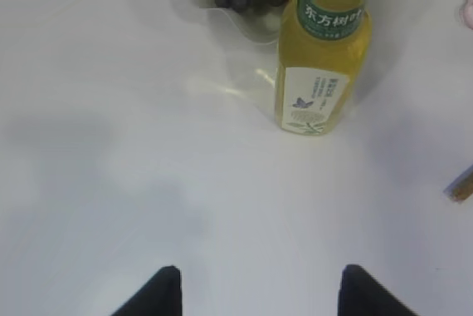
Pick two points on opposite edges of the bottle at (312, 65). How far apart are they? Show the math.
Real size: about 5.3 cm
Edge pixels: (279, 64), (360, 68)
Size in pixels = sqrt((360 - 279)^2 + (68 - 64)^2) = 81 px
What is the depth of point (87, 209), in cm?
37.6
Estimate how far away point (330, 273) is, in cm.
36.0
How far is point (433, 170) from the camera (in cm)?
37.7
